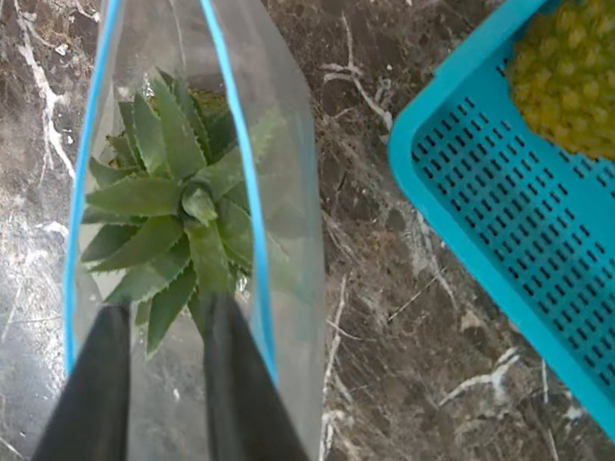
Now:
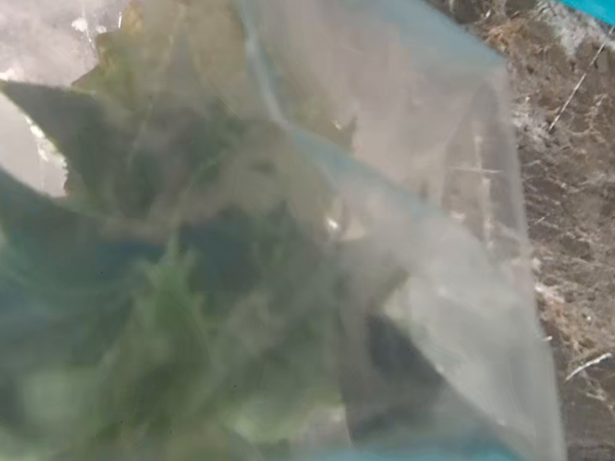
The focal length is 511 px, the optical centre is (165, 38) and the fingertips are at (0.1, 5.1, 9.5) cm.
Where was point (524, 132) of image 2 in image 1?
[372, 314]
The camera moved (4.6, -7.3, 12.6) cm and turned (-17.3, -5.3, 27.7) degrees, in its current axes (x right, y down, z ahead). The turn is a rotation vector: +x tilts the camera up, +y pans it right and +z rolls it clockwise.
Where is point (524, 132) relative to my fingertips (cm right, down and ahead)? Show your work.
In image 1: (372, 314)
Lens distortion: small, but non-square pixels can throw off triangulation
Depth by eye: about 28.0 cm
Right of the camera: about 19.6 cm
Down from the camera: about 4.8 cm
From the fingertips = (right, down, depth) - fingertips = (19.6, 4.8, 28.0) - (0.1, 5.1, 9.5) = (19.5, -0.3, 18.5) cm
Is that point where the fingertips would close? no
